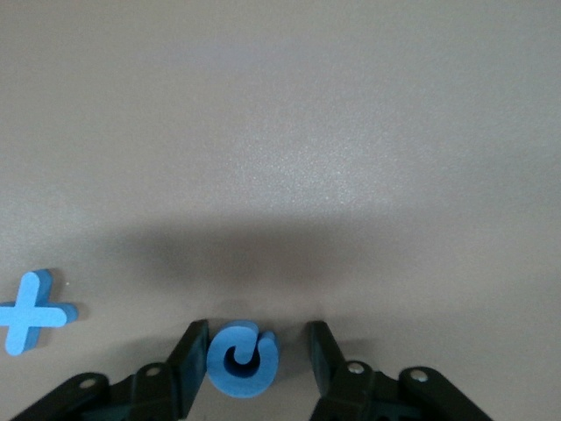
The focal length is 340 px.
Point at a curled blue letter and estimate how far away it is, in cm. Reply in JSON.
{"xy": [242, 360], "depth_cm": 14.2}
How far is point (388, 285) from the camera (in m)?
0.148
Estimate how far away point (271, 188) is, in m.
0.149
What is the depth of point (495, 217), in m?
0.146
